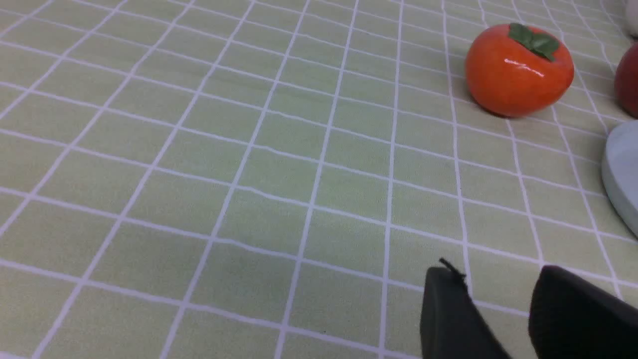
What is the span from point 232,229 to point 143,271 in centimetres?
4.7

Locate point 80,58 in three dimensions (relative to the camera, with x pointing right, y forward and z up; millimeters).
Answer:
(-164, 309, 87)

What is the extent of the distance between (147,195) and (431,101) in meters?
0.23

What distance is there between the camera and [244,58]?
349mm

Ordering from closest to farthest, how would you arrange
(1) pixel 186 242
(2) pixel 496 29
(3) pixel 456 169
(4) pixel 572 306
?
1. (4) pixel 572 306
2. (1) pixel 186 242
3. (3) pixel 456 169
4. (2) pixel 496 29

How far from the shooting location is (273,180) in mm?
267

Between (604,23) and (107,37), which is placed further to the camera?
(604,23)

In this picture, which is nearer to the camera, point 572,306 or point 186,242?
point 572,306

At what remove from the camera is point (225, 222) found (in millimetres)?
238

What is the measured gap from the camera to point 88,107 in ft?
0.91

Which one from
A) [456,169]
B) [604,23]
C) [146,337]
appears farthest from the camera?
[604,23]

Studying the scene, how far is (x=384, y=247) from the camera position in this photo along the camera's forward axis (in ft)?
0.82

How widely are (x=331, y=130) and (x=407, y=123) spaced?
2.46 inches

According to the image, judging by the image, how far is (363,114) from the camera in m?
0.33

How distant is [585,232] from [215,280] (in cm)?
23.5

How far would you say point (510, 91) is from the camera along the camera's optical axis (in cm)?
33.7

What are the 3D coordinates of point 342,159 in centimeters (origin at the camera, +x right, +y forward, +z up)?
(1.4, 29.2, 1.6)

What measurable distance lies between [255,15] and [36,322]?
0.30 metres

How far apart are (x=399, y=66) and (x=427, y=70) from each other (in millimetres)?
26

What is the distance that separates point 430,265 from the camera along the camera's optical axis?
0.25m

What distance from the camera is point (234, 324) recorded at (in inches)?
7.89

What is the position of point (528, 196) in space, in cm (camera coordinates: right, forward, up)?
(14.0, 30.6, -0.8)

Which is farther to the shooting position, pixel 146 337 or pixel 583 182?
pixel 583 182
